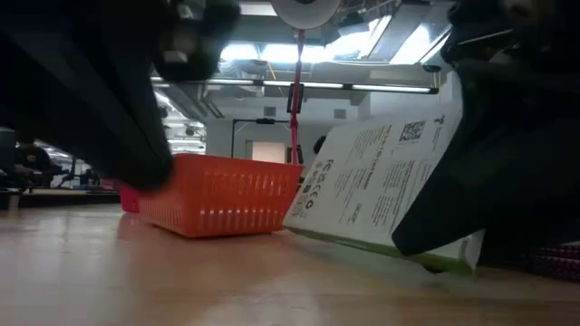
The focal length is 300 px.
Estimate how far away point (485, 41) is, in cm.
14.4
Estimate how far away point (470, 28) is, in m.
0.148
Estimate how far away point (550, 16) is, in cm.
8.7
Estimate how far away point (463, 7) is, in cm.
14.4
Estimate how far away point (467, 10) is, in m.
0.144
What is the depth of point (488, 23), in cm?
14.0
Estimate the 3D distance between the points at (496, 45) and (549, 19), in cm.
6.1
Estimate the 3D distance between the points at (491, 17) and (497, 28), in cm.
0.9
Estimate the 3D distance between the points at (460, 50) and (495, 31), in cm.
2.4
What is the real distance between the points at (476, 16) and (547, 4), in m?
0.065
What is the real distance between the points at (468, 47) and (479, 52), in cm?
0.6
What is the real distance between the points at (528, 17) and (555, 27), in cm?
1.1
